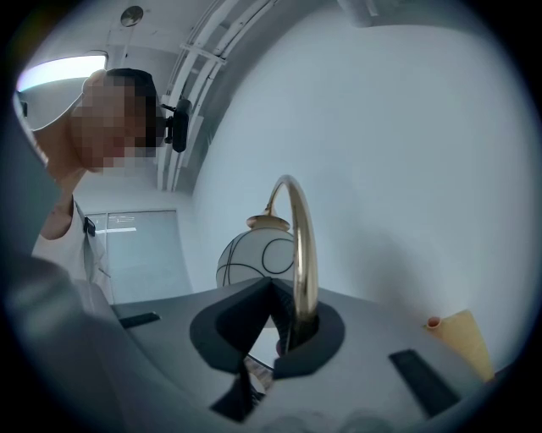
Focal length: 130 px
depth at the spot at pixel (288, 169) ... 60.1 cm.
camera range to the spot at pixel (332, 202) ... 46.5 cm.
camera-to-spot at pixel (193, 230) distance ... 183.1 cm.
depth reading for the spot at pixel (234, 106) ... 96.5 cm.
farther target (the spot at pixel (181, 291), the spot at pixel (322, 216)) ... The spot at pixel (181, 291).
the spot at pixel (206, 265) range from camera ... 164.9 cm.
Euclidean distance the spot at pixel (181, 291) to the spot at pixel (322, 216) ... 203.7 cm.
